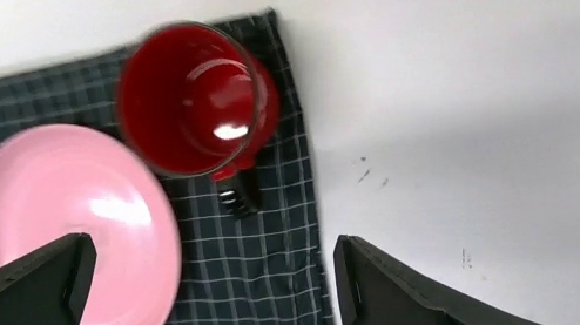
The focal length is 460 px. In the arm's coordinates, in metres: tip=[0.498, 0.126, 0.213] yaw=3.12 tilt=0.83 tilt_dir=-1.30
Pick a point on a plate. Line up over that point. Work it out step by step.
Plate: pixel (59, 178)
Where the gripper would land: (302, 193)
Gap right in the image ≈ -0.199 m
Gap up in the image ≈ 0.006 m
Image right, in the arm's axes = (cos(yaw), sin(yaw)) = (cos(3.12), sin(3.12)) = (-1.000, 0.022)
Image up, in the arm's axes = (-sin(yaw), cos(yaw)) = (-0.022, -1.000)
Move = gap right × image right + gap up × image up = -0.199 × (-1.000, 0.022) + 0.006 × (-0.022, -1.000) = (0.199, -0.010) m
Goal = tip + move = (0.498, 0.126) + (0.199, -0.010) = (0.697, 0.116) m
Distance to move = √(0.199² + (-0.010)²) = 0.199 m
Lined up already (within 0.02 m)? 0.199 ≥ 0.02, so no
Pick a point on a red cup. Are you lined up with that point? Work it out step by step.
Red cup: pixel (197, 102)
Where the gripper would land: (302, 193)
Gap right in the image ≈ -0.075 m
Gap up in the image ≈ 0.064 m
Image right, in the arm's axes = (cos(yaw), sin(yaw)) = (cos(3.12), sin(3.12)) = (-1.000, 0.022)
Image up, in the arm's axes = (-sin(yaw), cos(yaw)) = (-0.022, -1.000)
Move = gap right × image right + gap up × image up = -0.075 × (-1.000, 0.022) + 0.064 × (-0.022, -1.000) = (0.074, -0.066) m
Goal = tip + move = (0.498, 0.126) + (0.074, -0.066) = (0.572, 0.060) m
Distance to move = √(0.074² + (-0.066)²) = 0.099 m
Lined up (within 0.02 m)? 0.099 ≥ 0.02, so no
